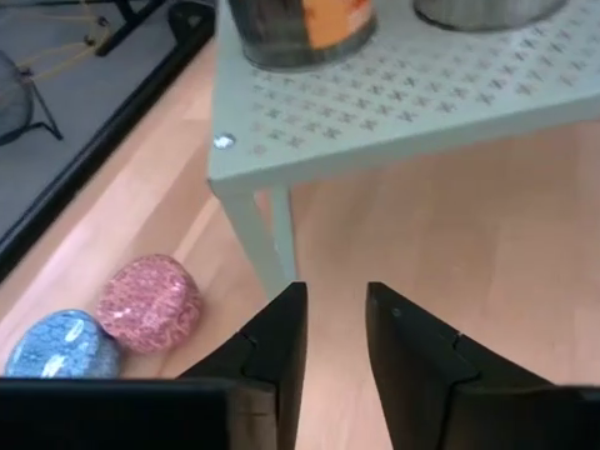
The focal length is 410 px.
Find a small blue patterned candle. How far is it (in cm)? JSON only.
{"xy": [64, 349], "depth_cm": 25.0}
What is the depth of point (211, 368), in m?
0.06
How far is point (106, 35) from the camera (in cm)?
269.9
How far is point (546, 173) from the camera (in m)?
0.30
